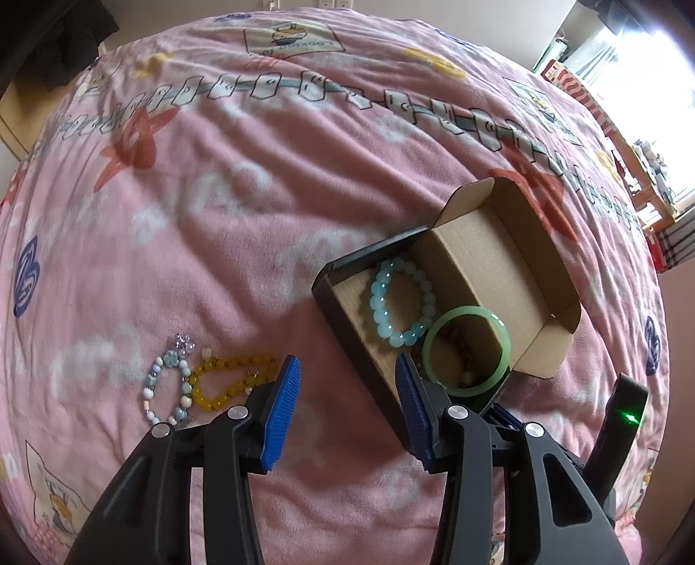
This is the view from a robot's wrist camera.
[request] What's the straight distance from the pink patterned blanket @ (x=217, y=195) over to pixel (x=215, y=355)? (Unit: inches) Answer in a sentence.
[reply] I'd say 5.7 inches.
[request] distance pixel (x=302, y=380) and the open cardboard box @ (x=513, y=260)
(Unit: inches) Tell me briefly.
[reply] About 8.6 inches.
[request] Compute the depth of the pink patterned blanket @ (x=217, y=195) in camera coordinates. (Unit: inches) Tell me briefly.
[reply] 8.5 inches, roughly.
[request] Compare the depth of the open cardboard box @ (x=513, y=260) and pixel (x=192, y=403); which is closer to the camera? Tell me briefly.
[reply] Looks like pixel (x=192, y=403).
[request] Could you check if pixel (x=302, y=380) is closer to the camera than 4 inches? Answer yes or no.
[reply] no
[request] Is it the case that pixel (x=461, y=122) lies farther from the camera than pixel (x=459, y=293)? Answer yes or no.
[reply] yes
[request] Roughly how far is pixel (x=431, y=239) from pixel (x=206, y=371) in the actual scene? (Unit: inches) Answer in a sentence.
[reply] The distance is about 8.3 inches.
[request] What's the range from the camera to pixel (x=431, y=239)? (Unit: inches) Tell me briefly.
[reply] Roughly 8.1 inches from the viewpoint.
